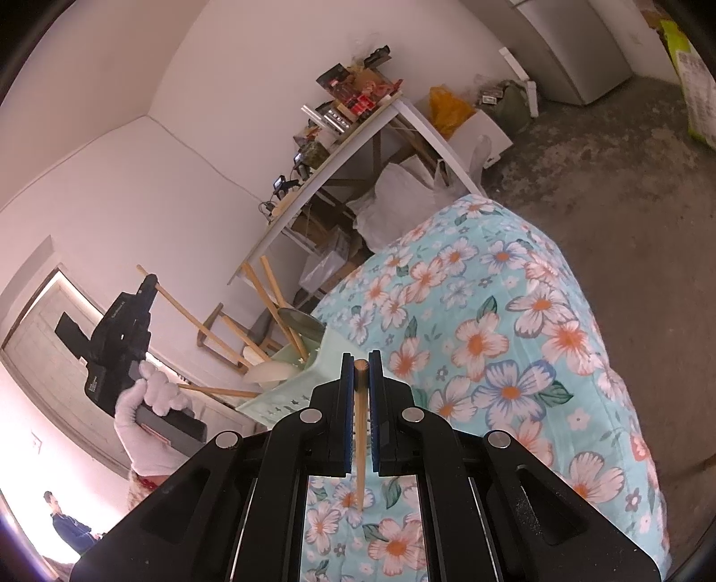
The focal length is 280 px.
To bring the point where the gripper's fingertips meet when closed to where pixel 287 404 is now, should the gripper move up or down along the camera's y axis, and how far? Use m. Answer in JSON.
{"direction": "down", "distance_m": 0.071}

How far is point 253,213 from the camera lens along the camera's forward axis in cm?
232.3

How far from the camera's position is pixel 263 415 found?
280 millimetres

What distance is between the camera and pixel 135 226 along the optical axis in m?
1.43

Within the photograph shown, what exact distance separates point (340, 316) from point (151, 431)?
38.5 centimetres

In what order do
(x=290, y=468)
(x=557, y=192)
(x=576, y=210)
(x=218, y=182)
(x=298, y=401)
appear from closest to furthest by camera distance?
(x=290, y=468) < (x=298, y=401) < (x=576, y=210) < (x=557, y=192) < (x=218, y=182)

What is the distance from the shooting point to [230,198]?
220.3cm

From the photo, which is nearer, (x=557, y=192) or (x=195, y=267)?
(x=557, y=192)

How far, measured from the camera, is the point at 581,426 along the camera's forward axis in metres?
0.14

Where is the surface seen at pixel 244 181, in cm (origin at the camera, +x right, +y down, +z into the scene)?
(-115.2, -106.7, 227.5)

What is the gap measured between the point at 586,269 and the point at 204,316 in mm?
2008

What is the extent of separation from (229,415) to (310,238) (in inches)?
55.70

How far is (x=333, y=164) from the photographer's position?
86.9 cm

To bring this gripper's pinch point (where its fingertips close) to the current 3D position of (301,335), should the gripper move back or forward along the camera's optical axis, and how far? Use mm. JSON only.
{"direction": "forward", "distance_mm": 141}

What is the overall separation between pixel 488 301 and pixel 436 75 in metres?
1.93

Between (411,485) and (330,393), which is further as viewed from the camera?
(411,485)

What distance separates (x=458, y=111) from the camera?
1358 mm

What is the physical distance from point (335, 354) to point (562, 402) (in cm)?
19.2

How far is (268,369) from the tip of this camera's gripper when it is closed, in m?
0.14

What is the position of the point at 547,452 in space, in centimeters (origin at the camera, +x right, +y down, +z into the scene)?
(13.5, 11.8, 14.7)

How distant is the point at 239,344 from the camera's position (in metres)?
1.66

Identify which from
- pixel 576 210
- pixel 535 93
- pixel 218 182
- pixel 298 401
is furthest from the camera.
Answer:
pixel 218 182

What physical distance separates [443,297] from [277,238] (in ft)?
7.38

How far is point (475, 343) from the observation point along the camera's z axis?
26.1cm

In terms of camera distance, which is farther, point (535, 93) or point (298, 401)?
point (535, 93)

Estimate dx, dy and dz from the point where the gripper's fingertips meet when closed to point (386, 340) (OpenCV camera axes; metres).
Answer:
(0.028, 0.029, 0.255)

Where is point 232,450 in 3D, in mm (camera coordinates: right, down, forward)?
(-37, 43, 61)
